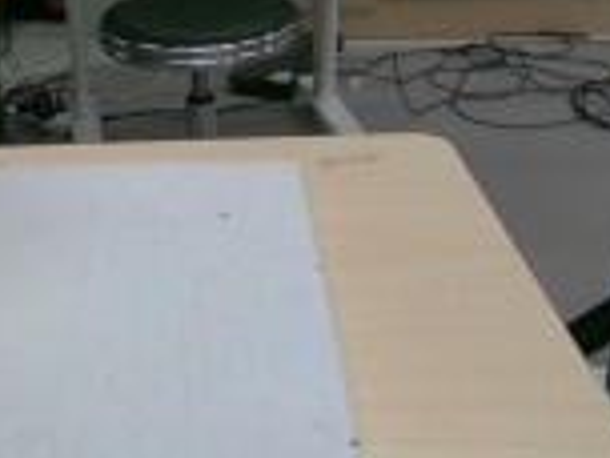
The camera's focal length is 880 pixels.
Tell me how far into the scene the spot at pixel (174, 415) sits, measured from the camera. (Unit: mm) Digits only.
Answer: 365
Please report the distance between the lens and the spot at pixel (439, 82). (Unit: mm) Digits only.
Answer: 2440
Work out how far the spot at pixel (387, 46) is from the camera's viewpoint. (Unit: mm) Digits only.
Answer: 2694
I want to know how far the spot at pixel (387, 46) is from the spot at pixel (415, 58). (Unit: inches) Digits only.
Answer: 4.9
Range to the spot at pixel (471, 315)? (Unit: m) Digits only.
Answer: 0.465
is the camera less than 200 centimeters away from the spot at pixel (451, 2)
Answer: No
